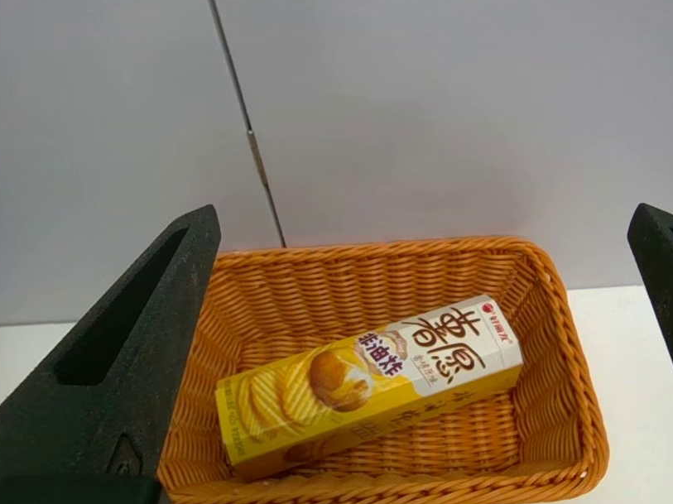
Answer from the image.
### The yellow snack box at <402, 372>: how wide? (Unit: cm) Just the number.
7.5

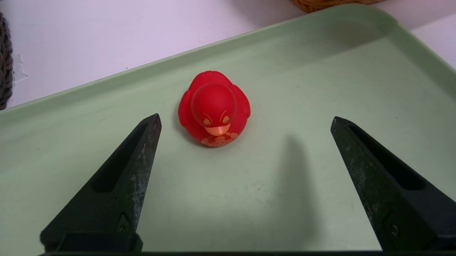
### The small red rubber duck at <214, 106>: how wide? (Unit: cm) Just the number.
4.6

